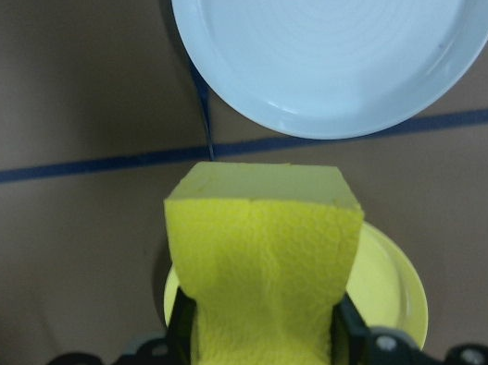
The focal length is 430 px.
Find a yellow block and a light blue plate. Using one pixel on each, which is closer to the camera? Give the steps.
Yellow block: pixel (263, 254), depth ~ 13.6 cm
Light blue plate: pixel (337, 24), depth ~ 26.7 cm
Compare the depths: 13.6 < 26.7
Closer to the camera: yellow block
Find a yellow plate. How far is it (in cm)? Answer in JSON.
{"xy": [387, 285], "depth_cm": 31.2}
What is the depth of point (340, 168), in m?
0.296
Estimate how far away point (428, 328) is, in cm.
32.2
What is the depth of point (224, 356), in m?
0.144
